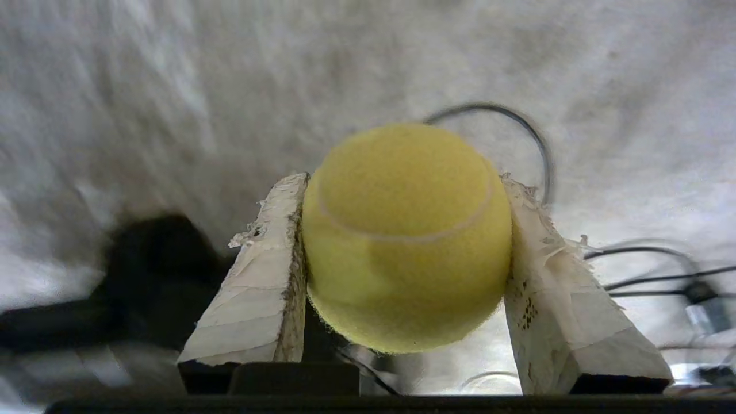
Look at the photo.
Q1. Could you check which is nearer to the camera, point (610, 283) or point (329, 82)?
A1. point (329, 82)

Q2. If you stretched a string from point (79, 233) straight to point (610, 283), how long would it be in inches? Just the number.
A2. 32.1

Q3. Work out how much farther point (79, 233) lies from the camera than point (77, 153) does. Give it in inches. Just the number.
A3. 2.8

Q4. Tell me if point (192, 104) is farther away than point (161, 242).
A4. no

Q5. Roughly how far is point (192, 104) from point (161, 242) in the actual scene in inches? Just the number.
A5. 8.4

